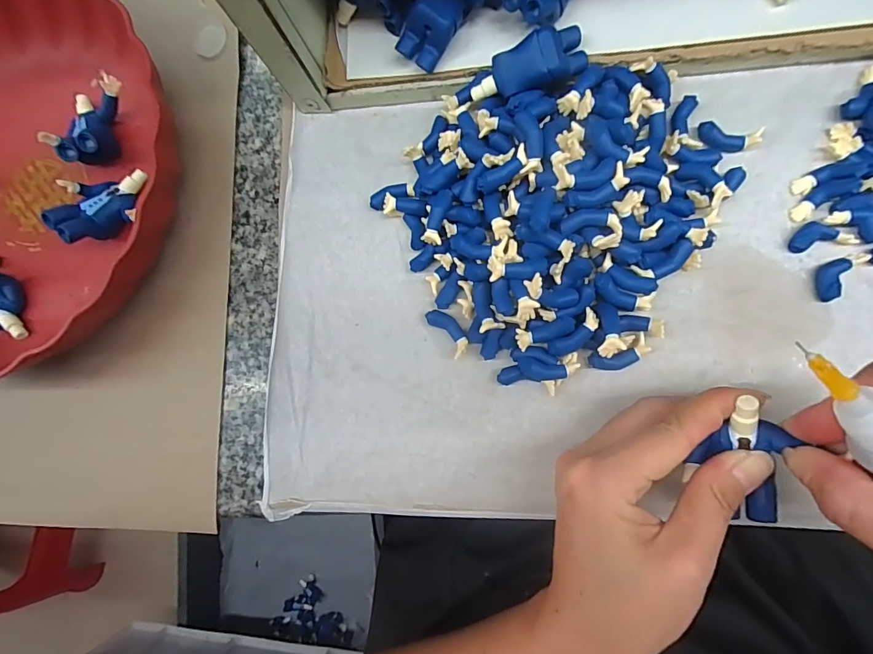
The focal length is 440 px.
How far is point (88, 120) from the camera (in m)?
0.248
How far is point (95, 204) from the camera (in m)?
0.241
